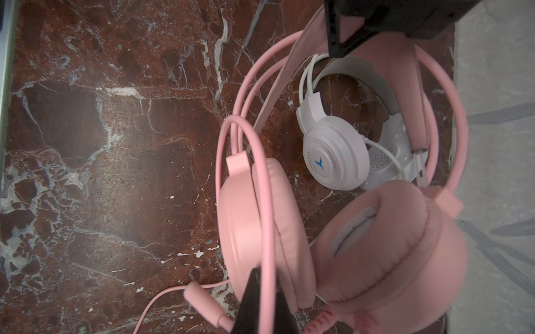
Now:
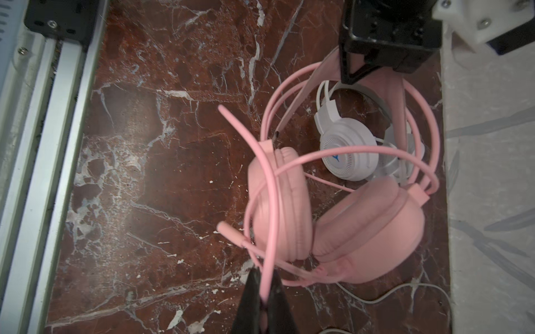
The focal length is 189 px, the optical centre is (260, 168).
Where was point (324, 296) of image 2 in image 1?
[307, 313]
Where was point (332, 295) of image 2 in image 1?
[317, 311]
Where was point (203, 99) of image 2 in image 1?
[157, 97]
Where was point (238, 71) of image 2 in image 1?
[200, 58]
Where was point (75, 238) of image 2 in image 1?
[9, 274]
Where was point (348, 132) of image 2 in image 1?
[332, 135]
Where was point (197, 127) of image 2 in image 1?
[151, 132]
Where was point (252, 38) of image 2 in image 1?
[218, 13]
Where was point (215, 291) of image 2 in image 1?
[182, 318]
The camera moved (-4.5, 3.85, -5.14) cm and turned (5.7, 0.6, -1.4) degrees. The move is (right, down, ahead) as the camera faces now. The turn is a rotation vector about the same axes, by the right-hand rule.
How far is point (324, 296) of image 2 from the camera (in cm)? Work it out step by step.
Match in image 1: (307, 313)
Lens distortion: small, but non-square pixels can throw off triangulation
Depth by eye ≈ 33.2 cm
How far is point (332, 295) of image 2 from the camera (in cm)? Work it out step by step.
Match in image 1: (317, 311)
Lens distortion: small, but non-square pixels can throw off triangulation
Depth by eye ≈ 33.6 cm
